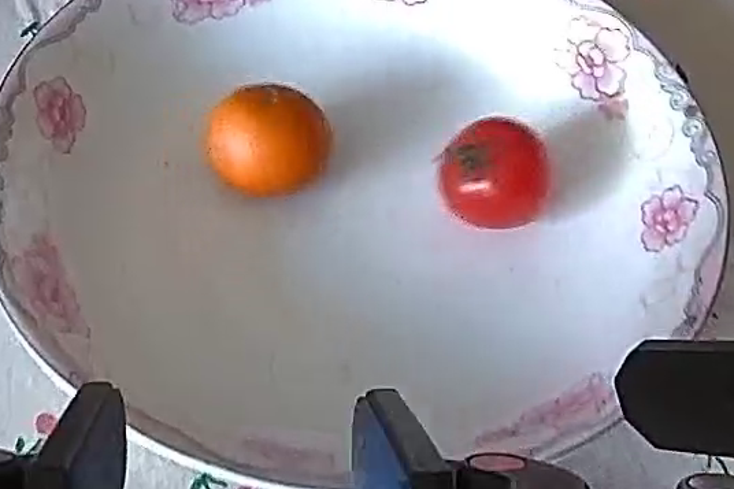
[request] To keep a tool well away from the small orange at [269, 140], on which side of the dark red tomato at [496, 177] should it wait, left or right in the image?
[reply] Right.
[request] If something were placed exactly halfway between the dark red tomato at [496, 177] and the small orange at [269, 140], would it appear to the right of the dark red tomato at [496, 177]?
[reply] No.
